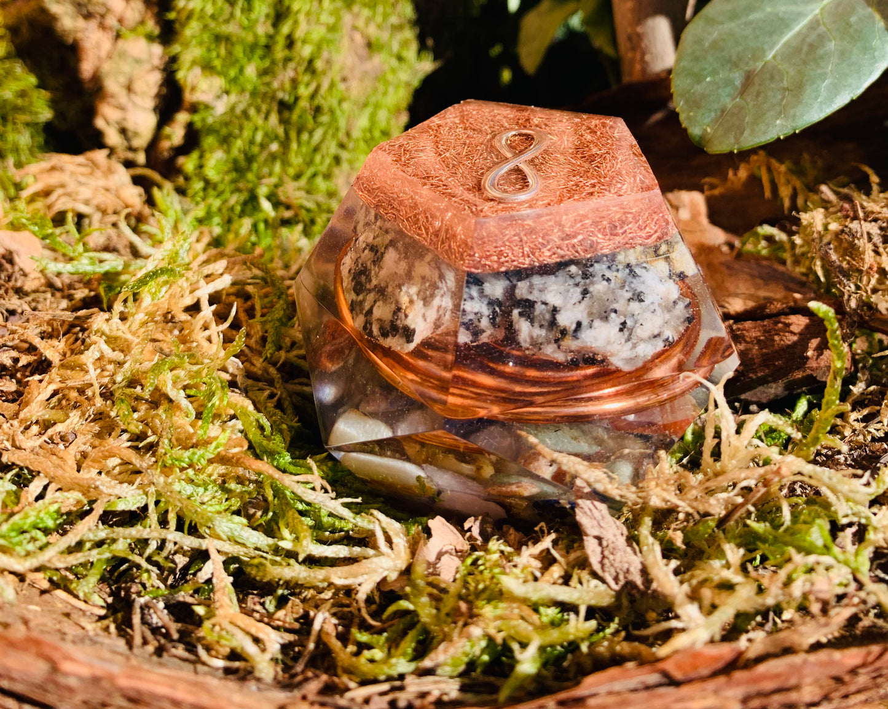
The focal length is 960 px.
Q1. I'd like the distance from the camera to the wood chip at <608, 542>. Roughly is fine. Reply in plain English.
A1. About 5 inches from the camera.

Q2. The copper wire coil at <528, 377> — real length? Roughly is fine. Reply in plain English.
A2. Probably 2 inches.

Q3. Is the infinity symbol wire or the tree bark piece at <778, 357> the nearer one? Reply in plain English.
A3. The infinity symbol wire, I think.

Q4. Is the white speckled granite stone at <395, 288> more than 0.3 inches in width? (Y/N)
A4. Y

